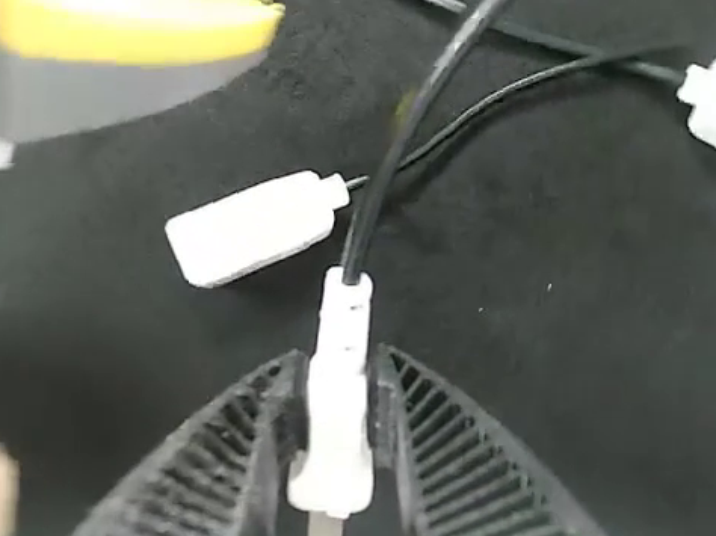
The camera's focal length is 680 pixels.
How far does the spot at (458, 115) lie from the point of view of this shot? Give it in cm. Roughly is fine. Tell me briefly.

Looking through the camera, the spot at (458, 115) is about 24 centimeters away.

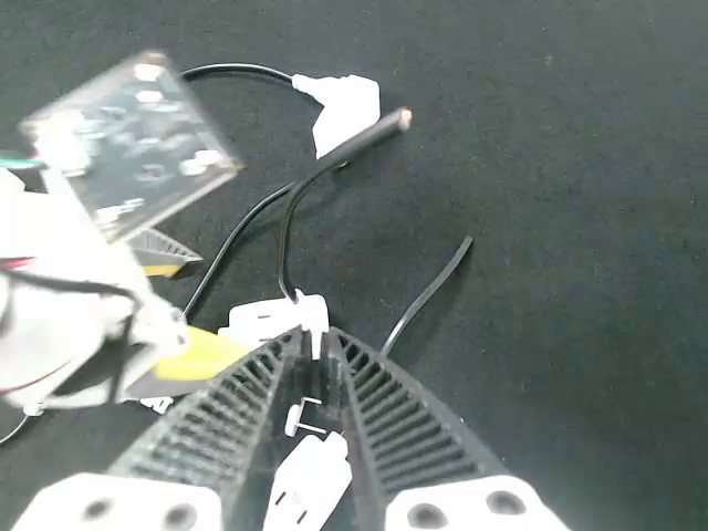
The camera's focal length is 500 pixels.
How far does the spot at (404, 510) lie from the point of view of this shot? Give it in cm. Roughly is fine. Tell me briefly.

Looking through the camera, the spot at (404, 510) is about 7 centimeters away.

